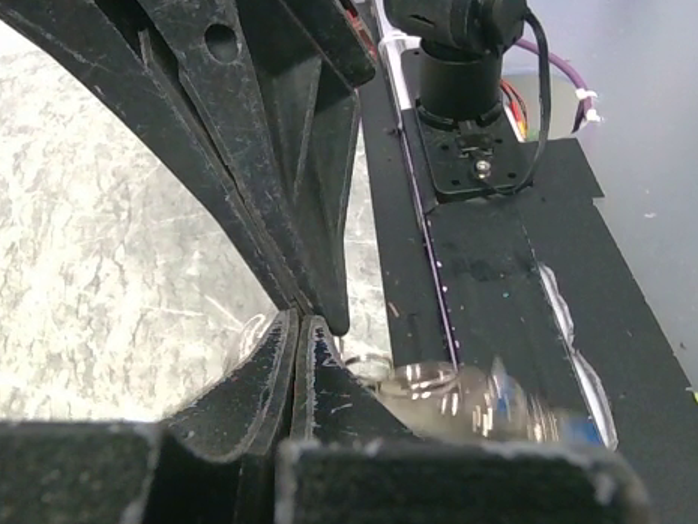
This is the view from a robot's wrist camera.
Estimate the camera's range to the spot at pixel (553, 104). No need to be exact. Approx. 48 centimeters
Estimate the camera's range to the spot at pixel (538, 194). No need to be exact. Approx. 42 centimeters
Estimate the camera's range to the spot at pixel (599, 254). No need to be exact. Approx. 37 centimeters
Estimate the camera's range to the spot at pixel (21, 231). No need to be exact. Approx. 45 centimeters
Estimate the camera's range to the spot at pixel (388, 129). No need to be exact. Approx. 49 centimeters
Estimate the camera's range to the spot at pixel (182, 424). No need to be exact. Approx. 8 centimeters
